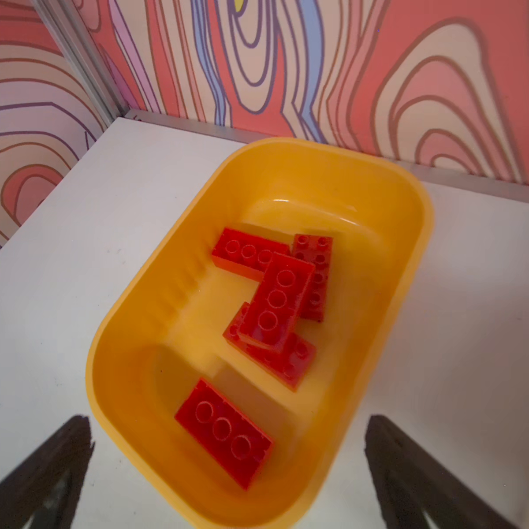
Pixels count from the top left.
Suppose the length of the red lego located at [221, 428] minus the length of the yellow tub located at [286, 188] came out below zero. Must something have gone wrong?
(A) yes
(B) no
Answer: B
Would making a life-size cutout of the red lego located at [221, 428] as large as the yellow tub located at [286, 188] really is require scaling it down?
(A) yes
(B) no
Answer: B
